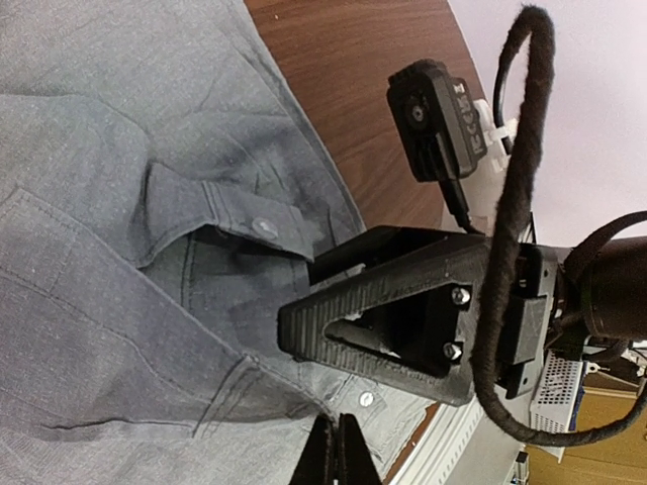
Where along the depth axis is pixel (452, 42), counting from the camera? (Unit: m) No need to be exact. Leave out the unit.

0.39

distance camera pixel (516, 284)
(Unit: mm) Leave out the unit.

124

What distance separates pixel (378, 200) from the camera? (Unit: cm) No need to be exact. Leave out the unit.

27

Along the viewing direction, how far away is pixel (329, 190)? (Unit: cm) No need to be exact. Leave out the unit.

21

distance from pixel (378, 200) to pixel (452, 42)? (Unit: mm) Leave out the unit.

300

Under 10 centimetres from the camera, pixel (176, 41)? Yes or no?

No

